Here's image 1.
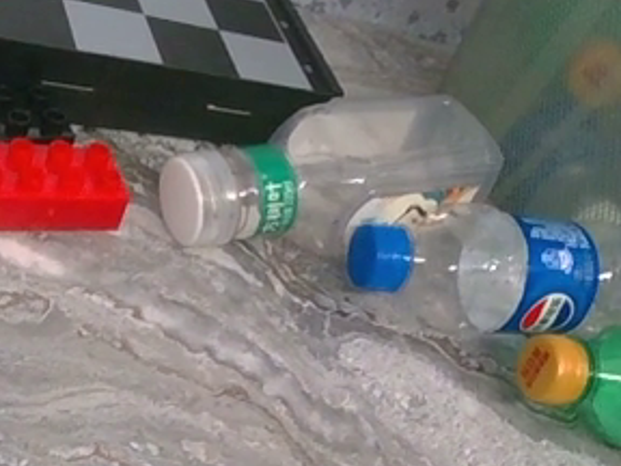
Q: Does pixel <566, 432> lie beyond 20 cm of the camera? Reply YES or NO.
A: YES
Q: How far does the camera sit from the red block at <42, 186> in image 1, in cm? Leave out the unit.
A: 33.6
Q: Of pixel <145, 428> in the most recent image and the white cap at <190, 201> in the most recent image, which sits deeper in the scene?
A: white cap at <190, 201> in the most recent image
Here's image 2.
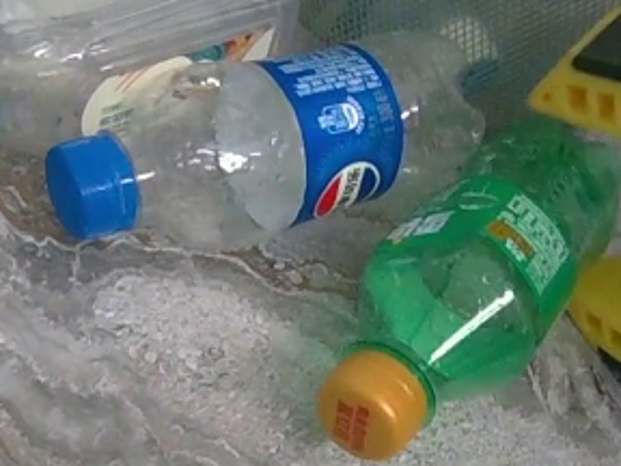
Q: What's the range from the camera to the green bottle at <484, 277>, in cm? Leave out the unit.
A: 25.5
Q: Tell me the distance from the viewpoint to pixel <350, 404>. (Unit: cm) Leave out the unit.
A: 23.2
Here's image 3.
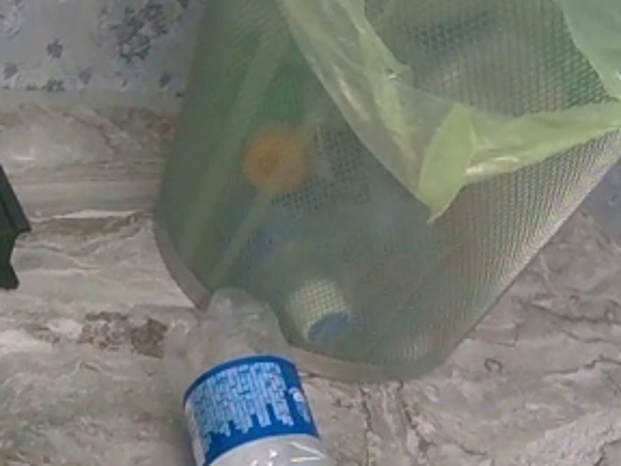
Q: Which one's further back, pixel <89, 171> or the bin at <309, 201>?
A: pixel <89, 171>
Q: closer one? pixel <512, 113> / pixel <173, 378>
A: pixel <512, 113>
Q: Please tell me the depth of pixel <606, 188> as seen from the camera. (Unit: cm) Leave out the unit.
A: 83.1
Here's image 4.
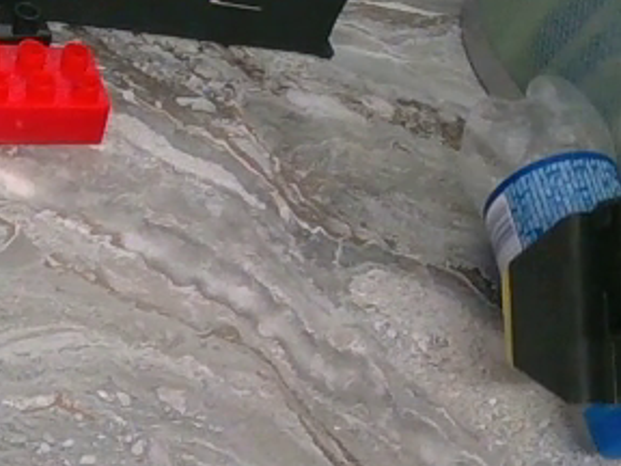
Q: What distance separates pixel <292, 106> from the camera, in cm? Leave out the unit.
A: 38.3
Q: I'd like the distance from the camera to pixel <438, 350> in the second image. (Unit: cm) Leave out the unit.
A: 24.4
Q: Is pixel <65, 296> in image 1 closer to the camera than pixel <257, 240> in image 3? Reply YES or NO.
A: YES
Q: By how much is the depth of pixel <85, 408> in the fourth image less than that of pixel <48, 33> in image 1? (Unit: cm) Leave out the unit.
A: 12.5
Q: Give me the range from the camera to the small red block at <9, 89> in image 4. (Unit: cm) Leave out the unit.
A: 29.5
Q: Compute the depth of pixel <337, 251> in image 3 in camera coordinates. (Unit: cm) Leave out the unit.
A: 40.9
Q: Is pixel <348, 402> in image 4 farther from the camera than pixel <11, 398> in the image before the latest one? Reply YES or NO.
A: NO
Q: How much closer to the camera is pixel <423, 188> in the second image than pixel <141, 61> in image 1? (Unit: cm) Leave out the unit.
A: 7.5
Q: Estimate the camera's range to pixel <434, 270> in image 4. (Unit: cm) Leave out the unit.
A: 34.9
